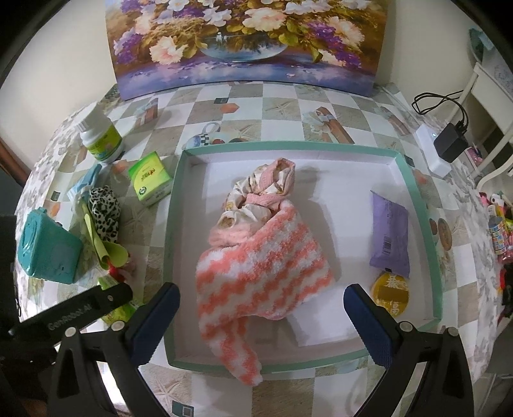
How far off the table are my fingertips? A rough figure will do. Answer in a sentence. I'd estimate 6 centimetres.
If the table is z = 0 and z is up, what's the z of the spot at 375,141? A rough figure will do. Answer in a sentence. Its height is 0 centimetres.
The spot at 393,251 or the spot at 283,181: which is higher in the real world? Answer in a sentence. The spot at 283,181 is higher.
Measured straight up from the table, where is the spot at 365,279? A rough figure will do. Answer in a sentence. It's 0 centimetres up.
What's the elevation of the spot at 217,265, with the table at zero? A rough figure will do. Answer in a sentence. It's 6 centimetres up.
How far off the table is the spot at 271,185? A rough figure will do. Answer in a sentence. It's 5 centimetres up.
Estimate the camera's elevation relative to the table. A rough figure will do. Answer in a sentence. It's 19 centimetres up.
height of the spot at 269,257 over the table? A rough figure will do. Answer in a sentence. It's 6 centimetres up.
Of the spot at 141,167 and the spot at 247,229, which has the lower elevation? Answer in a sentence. The spot at 141,167 is lower.
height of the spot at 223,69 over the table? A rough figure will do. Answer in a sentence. It's 3 centimetres up.
